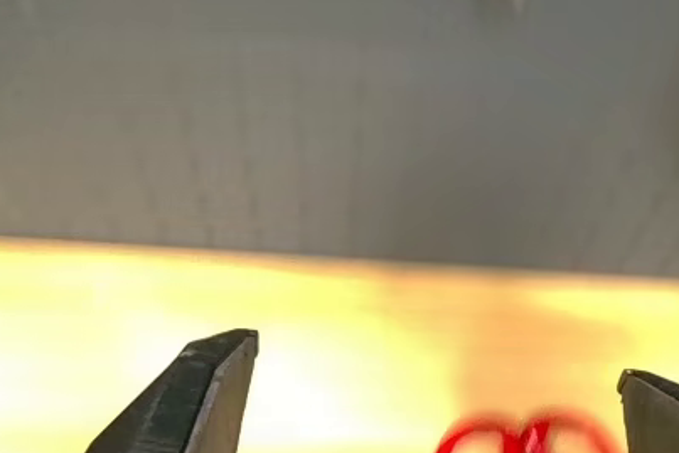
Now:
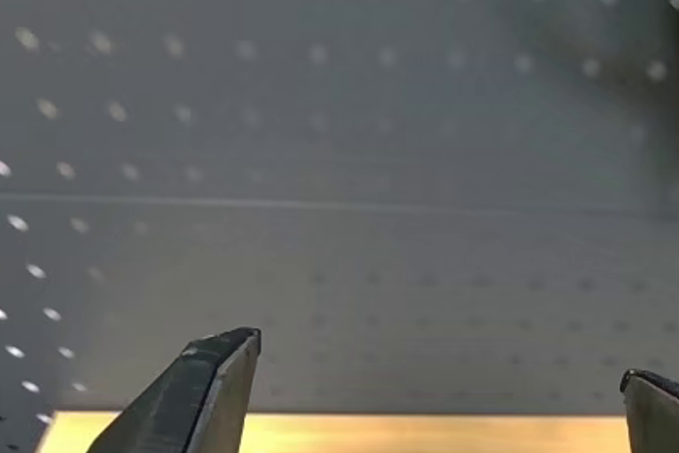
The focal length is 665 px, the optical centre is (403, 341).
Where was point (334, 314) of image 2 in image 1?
[137, 170]
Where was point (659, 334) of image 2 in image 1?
[478, 197]
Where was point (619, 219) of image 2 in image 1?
[413, 83]
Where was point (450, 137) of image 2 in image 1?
out of view
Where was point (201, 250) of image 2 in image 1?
out of view
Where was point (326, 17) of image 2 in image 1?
out of view
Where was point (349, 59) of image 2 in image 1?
out of view
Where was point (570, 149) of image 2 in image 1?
[343, 7]
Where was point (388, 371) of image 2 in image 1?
[208, 224]
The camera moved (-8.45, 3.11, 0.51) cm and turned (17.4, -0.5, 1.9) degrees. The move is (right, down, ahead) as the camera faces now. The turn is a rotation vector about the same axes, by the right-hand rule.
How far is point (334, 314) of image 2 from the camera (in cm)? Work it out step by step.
In image 1: (137, 170)
Lens distortion: small
With the camera's turn undone = (137, 170) rotated by (-17.4, 0.5, -1.9) degrees = (149, 384)
Disparity in x = 149 − 334 = -185 px
Pixels from centre = 149 − 403 = -254 px
Depth = (focal length × move right − pixels from centre × move ahead) ÷ disparity = (665 × (-8.45) − (-254) × 0.51) ÷ (-185) = (-5619.25 − (-129.54)) ÷ (-185) = -5489.71 ÷ (-185) = 29.7 cm
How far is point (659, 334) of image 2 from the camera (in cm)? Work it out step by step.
In image 1: (478, 197)
Lens distortion: small
With the camera's turn undone = (478, 197) rotated by (-17.4, 0.5, -1.9) degrees = (481, 399)
Disparity in x = 481 − 659 = -178 px
Pixels from centre = 481 − 403 = 78 px
Depth = (focal length × move right − pixels from centre × move ahead) ÷ disparity = (665 × (-8.45) − 78 × 0.51) ÷ (-178) = (-5619.25 − 39.78) ÷ (-178) = -5659.03 ÷ (-178) = 31.8 cm
